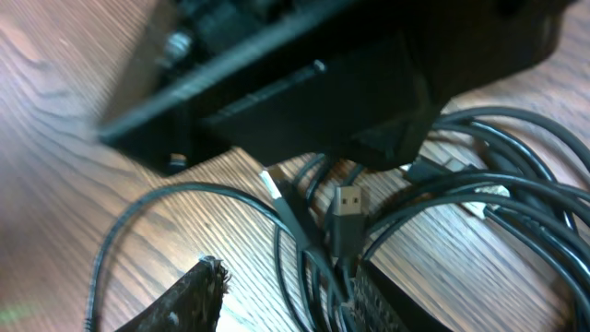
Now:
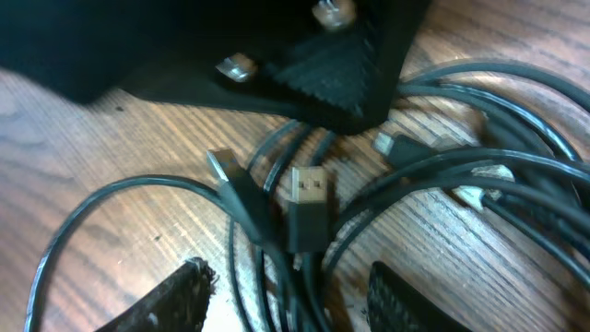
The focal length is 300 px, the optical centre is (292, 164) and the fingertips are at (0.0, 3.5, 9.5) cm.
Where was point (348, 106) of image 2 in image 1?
[384, 149]
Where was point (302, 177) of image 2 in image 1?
[344, 195]
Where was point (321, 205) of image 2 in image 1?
[358, 216]
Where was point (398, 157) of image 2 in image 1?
[419, 176]
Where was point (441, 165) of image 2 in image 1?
[453, 184]
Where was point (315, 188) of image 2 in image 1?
[354, 203]
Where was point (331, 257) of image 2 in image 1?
[365, 254]
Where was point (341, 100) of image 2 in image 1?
[379, 145]
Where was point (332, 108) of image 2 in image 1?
[371, 149]
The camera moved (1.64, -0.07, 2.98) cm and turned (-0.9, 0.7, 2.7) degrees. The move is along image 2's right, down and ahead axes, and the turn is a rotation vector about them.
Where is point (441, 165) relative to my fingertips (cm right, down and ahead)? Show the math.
In image 1: (453, 184)
Lens distortion: small
With the camera's turn undone = (453, 184) rotated by (0.9, -0.7, -2.7) degrees = (449, 172)
Shift in x = 449 − 441 = 8 px, too small to triangulate
Estimated depth ≈ 10.2 cm
Right of the camera = (x − centre x) × depth ÷ focal length = (441 − 292) × 10.2 ÷ 300 = 5.1 cm
Down from the camera = (y − centre y) × depth ÷ focal length = (165 − 164) × 10.2 ÷ 300 = 0.0 cm
Offset = (right, down, depth) − fingertips = (5.1, 0.0, 10.2) − (0.0, 3.5, 9.5) = (5.1, -3.5, 0.7) cm
If I closed now, would that point be between the fingertips? no
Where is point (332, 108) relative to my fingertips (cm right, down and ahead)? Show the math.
In image 1: (371, 149)
Lens distortion: small
With the camera's turn undone = (371, 149) rotated by (0.9, -0.7, -2.7) degrees = (366, 141)
Shift in x = 366 − 332 = 34 px
Pixels from centre = 366 − 292 = 74 px
Depth = (focal length × move right − pixels from centre × move ahead) ÷ shift = (300 × 1.64 − 74 × 2.98) ÷ 34 = (492 − 220.52) ÷ 34 = 271.48 ÷ 34 = 8.0 cm
Right of the camera = (x − centre x) × depth ÷ focal length = (332 − 292) × 8.0 ÷ 300 = 1.1 cm
Down from the camera = (y − centre y) × depth ÷ focal length = (108 − 164) × 8.0 ÷ 300 = -1.5 cm
Offset = (right, down, depth) − fingertips = (1.1, -1.5, 8.0) − (0.0, 3.5, 9.5) = (1.1, -5.0, -1.5) cm
If I closed now, would that point be between the fingertips? no
